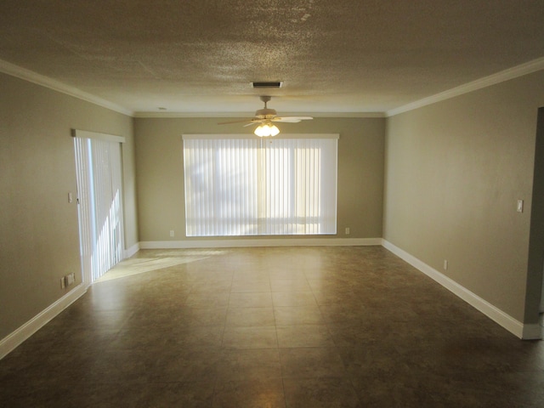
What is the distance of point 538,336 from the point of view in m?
3.52

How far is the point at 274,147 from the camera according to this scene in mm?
7098

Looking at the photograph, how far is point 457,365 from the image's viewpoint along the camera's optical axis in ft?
10.1

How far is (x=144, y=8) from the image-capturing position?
6.65 ft

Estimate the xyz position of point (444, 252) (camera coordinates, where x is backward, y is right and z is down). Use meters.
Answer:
(-4.93, 2.30, 0.65)

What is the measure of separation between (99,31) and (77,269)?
128 inches

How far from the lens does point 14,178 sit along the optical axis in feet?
11.1

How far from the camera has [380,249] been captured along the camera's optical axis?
7012 millimetres

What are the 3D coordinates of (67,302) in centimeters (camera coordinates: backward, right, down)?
(-435, -241, 116)

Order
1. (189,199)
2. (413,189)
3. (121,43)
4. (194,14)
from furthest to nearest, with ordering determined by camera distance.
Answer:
(189,199), (413,189), (121,43), (194,14)

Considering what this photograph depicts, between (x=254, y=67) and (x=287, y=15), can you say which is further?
(x=254, y=67)

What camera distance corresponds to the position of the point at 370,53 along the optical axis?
2951mm

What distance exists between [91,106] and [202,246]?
129 inches

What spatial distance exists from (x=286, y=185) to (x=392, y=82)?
341 cm

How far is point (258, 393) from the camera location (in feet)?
8.87

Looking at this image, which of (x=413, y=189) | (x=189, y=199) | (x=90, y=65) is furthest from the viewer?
(x=189, y=199)

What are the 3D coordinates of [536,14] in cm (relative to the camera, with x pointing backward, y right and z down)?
(-212, 152, -109)

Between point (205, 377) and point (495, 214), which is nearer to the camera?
point (205, 377)

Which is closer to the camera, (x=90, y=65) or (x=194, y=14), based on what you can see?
(x=194, y=14)

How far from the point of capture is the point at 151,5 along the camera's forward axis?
199 centimetres

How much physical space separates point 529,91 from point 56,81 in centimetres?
473

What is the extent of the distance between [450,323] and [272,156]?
4324mm

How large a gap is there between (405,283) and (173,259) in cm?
377
